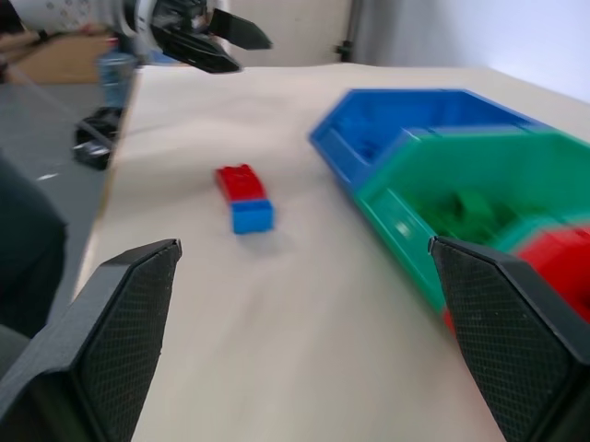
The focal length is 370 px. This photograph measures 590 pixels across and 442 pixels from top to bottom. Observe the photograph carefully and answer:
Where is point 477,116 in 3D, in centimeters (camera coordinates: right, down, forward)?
(19.3, -10.6, 37.3)

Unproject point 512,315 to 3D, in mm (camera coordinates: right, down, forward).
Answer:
(42, 18, 68)

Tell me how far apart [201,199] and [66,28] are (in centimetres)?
18.9

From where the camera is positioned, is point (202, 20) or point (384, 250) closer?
point (384, 250)

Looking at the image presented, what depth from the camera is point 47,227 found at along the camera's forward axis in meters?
0.545

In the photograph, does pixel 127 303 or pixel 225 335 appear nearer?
pixel 127 303

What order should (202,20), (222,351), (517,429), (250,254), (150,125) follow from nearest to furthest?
(517,429), (222,351), (250,254), (202,20), (150,125)

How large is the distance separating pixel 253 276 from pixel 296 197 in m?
0.107

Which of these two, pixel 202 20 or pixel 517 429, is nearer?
pixel 517 429

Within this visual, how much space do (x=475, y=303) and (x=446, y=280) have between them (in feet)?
0.050

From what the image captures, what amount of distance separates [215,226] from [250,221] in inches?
1.29

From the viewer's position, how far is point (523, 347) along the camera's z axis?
0.065 meters

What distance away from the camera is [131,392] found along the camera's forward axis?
69 millimetres

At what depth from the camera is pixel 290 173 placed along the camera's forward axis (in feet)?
1.209

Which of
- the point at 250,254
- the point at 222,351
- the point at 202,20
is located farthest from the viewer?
the point at 202,20

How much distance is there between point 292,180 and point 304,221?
0.226ft

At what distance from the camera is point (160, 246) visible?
0.088 m

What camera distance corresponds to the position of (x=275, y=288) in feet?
0.789

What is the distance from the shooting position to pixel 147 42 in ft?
1.079

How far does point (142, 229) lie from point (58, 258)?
0.392 m

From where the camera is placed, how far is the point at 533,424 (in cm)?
6.2

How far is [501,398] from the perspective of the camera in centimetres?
7.1

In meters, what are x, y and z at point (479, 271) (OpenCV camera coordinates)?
(0.041, 0.011, 0.079)
